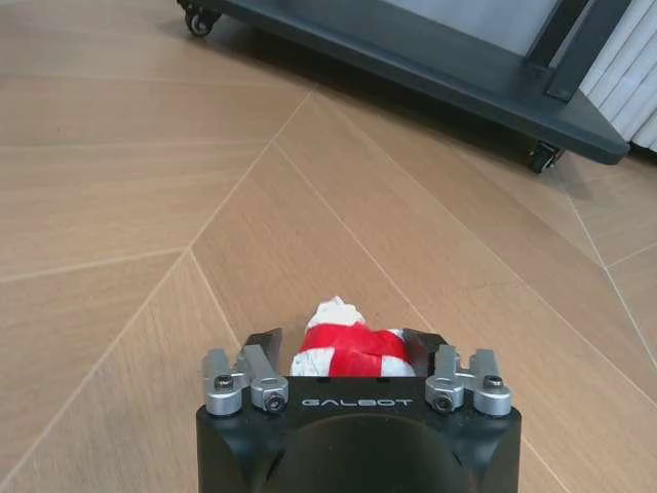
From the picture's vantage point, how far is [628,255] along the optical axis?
18.66 inches

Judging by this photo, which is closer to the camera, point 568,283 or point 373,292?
point 373,292

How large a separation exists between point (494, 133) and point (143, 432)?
2.149 feet

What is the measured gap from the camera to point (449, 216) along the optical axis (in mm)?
417

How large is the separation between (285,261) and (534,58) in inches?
28.83

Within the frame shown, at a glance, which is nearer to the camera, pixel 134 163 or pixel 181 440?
pixel 181 440

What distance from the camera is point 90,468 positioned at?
0.166 metres

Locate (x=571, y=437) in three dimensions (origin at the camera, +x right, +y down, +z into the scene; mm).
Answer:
(156, 118, 251)

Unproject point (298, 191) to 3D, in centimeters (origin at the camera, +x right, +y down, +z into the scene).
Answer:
(-2.3, -5.4, 37.1)

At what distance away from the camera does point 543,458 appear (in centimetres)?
23.4

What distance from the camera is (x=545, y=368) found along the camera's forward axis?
0.292m

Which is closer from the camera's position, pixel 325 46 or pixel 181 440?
pixel 181 440

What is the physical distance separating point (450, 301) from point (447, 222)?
0.383ft

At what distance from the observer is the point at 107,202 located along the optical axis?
286mm

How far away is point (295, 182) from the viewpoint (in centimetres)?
38.1

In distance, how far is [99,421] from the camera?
0.590ft

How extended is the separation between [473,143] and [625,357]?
1.199ft
